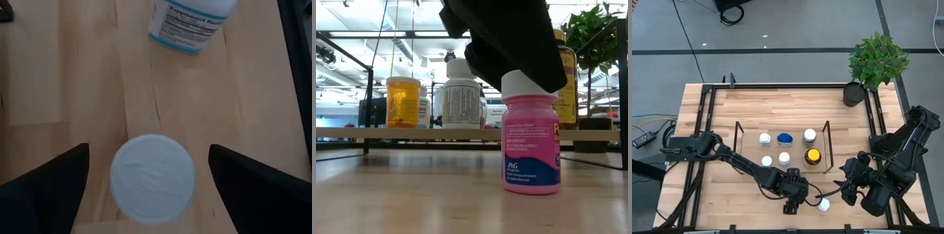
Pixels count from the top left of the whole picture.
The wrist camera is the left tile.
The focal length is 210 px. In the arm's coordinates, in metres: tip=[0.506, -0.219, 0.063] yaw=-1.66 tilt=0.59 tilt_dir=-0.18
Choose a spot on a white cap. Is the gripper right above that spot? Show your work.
White cap: at (151, 172)
Spot straight below the gripper: (153, 155)
Offset right in the image ≈ -0.004 m
Offset up in the image ≈ -0.008 m
Image right, in the arm's axes = (cos(yaw), sin(yaw)) = (cos(-1.66), sin(-1.66)) = (-0.089, -0.996)
Image up, in the arm's axes = (-sin(yaw), cos(yaw)) = (0.996, -0.089)
Move = offset right × image right + offset up × image up = -0.004 × (-0.089, -0.996) + (-0.008) × (0.996, -0.089) = (-0.008, 0.005) m
Goal = tip + move = (0.506, -0.219) + (-0.008, 0.005) = (0.498, -0.214) m
Distance to move = √((-0.008)² + 0.005²) = 0.009 m
Lined up (within 0.02 m)? 0.009 < 0.02, so yes
